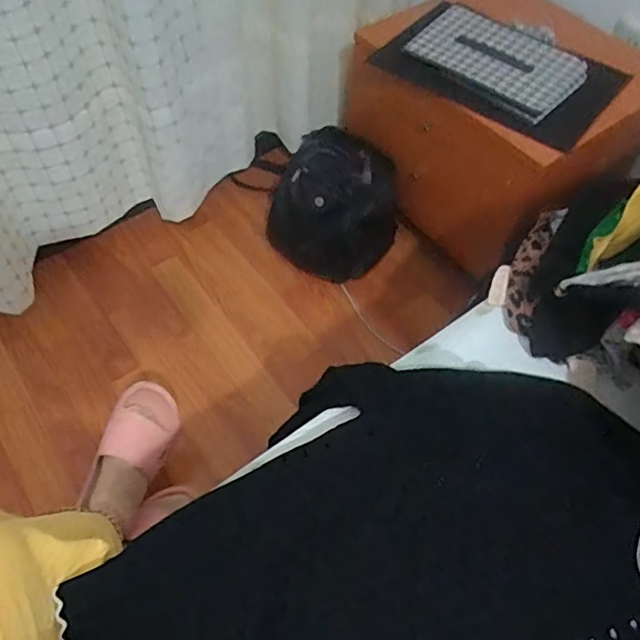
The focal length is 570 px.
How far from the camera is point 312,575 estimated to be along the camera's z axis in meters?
0.494

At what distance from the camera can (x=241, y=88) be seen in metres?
1.250

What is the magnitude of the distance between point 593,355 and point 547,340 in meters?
0.051

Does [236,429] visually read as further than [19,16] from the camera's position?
Yes

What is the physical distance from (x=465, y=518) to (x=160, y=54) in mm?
880

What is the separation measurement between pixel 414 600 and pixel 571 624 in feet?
0.423

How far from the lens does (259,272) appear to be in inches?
51.29

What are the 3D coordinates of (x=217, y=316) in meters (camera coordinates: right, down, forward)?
(-0.221, -0.008, 1.228)

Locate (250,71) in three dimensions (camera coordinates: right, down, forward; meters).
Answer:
(-0.151, -0.534, 1.234)

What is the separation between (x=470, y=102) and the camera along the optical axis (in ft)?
3.353

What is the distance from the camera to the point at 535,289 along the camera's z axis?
0.663m

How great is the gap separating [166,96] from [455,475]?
2.750 feet

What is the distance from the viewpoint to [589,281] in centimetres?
54.3

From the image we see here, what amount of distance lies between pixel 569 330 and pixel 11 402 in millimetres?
1035

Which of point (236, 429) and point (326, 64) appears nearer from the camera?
point (236, 429)

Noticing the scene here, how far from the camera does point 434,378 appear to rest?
0.591 meters

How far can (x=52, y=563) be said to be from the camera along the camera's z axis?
19.33 inches

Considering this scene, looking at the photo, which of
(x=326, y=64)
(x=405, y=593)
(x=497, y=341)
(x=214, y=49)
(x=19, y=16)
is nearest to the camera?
(x=405, y=593)

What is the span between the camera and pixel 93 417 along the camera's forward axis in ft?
3.697

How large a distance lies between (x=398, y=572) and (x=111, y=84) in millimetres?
1004

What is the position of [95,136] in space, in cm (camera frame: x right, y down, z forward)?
(-43.9, -35.8, 111.3)

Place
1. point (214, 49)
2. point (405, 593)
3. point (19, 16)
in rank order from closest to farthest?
point (405, 593)
point (19, 16)
point (214, 49)

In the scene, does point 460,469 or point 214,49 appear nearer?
point 460,469
